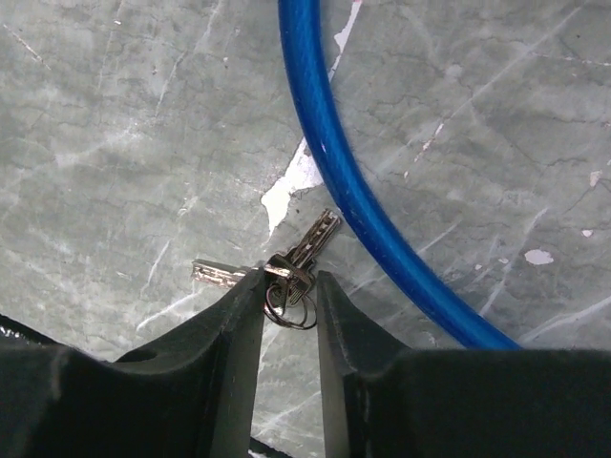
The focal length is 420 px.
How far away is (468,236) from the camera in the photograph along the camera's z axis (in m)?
0.135

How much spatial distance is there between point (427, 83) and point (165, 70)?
0.276ft

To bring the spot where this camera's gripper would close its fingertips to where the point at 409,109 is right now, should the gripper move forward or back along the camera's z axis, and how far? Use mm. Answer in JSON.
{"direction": "back", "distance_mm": 24}

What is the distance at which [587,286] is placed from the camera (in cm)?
13.3

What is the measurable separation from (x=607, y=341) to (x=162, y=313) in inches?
6.57

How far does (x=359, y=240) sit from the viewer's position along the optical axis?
14.4cm

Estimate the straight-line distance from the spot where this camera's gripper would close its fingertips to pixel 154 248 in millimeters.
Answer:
57

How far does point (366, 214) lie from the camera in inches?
5.15

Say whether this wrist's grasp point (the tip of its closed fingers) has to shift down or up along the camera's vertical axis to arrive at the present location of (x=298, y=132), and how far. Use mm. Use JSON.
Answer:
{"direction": "up", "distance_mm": 50}

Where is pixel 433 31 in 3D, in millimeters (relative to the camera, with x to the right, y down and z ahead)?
(36, -56, 116)

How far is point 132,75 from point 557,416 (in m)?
0.150

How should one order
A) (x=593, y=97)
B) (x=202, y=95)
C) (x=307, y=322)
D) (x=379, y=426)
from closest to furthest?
1. (x=379, y=426)
2. (x=593, y=97)
3. (x=202, y=95)
4. (x=307, y=322)

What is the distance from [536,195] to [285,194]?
79mm

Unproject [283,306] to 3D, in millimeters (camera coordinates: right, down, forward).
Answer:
(-9, 30, 158)

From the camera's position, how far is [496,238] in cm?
13.4

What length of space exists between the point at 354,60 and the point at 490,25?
0.038 m

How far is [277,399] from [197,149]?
0.111 metres

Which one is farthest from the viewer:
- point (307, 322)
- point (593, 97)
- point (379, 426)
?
point (307, 322)

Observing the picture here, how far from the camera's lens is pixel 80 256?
174 mm

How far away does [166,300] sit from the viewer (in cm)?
17.3

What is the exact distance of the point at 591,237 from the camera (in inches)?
5.00

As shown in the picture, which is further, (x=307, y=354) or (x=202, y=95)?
(x=307, y=354)

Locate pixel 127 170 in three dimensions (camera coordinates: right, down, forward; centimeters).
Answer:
(-6.6, -2.2, 15.4)

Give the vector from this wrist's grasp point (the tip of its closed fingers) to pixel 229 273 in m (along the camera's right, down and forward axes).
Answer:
(-0.024, -0.001, 0.011)

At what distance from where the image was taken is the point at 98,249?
0.560 feet

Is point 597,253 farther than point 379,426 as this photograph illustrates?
Yes
